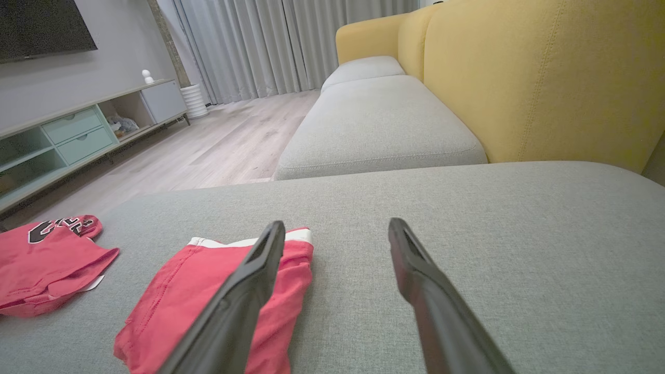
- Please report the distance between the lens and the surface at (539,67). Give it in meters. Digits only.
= 0.48
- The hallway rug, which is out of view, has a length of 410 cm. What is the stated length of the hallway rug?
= 410 cm
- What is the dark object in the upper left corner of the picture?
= It appears to be a flat-screen television mounted on the wall.
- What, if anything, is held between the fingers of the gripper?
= The gripper does not appear to be holding anything between its fingers.
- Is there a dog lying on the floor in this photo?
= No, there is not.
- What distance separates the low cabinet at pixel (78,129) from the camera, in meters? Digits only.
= 1.80
